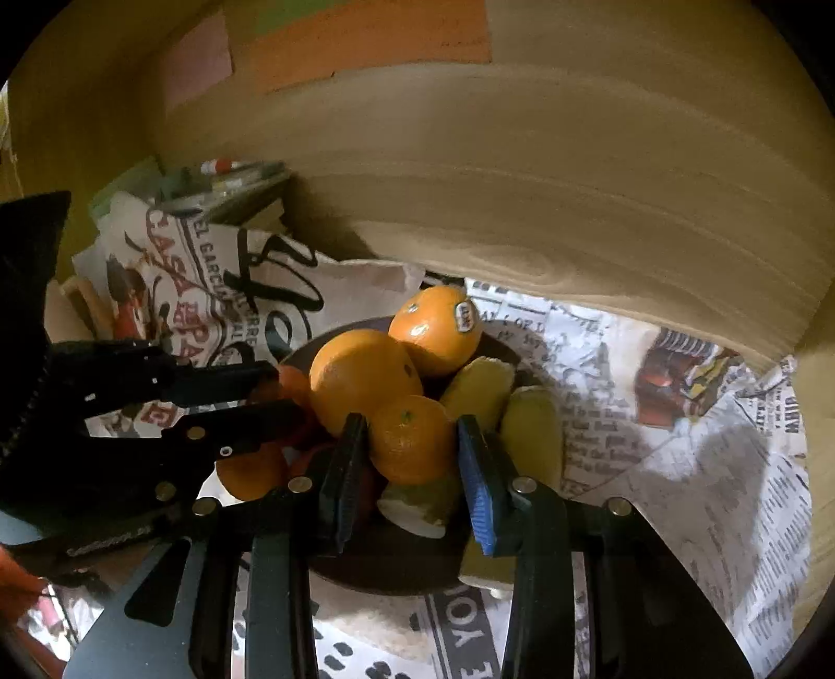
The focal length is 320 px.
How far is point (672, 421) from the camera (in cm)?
17.9
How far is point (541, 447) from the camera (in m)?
0.135
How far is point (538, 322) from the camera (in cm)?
24.6
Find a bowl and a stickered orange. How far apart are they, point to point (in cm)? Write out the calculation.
Bowl: at (397, 570), depth ≈ 12.5 cm
Stickered orange: at (436, 329), depth ≈ 18.6 cm
Gap across the image ≈ 11.7 cm
Depth gap = 18.6 - 12.5 = 6.1 cm
Straight-line distance = √(gap across the image² + depth gap²) = √(11.7² + 6.1²) = 13.2 cm
